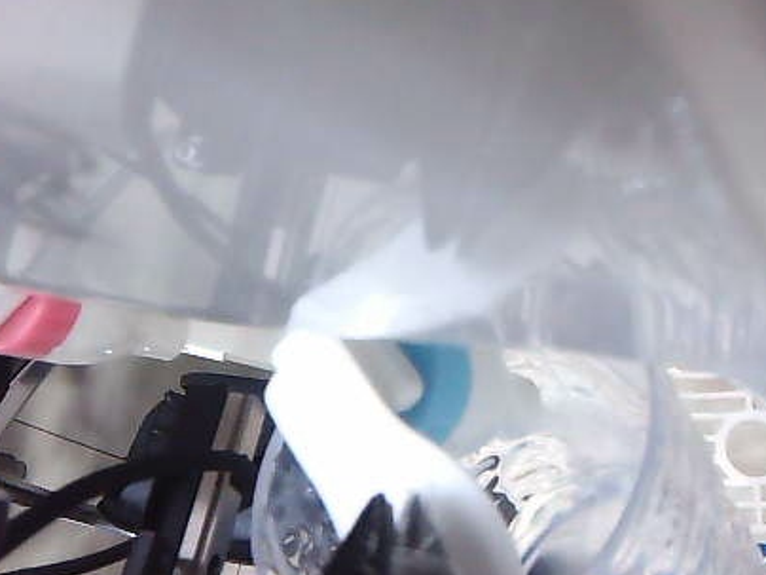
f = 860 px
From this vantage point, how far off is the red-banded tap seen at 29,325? 18.6 cm
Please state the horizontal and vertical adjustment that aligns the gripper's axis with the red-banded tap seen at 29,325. 8.7 cm to the left / 4.4 cm down
